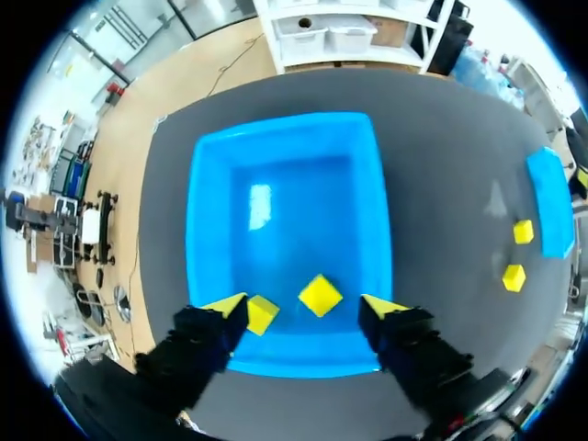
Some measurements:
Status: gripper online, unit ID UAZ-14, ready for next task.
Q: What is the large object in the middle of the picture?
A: It is a blue rectangular bin.
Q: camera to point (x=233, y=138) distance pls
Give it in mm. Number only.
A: 165
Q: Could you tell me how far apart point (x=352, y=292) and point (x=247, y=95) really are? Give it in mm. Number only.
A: 319
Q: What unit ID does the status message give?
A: UAZ-14
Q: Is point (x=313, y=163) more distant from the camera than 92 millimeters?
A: yes
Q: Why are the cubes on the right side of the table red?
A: They aren't red; they're yellow.
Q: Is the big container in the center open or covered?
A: It is open at the top, with no lid on it.
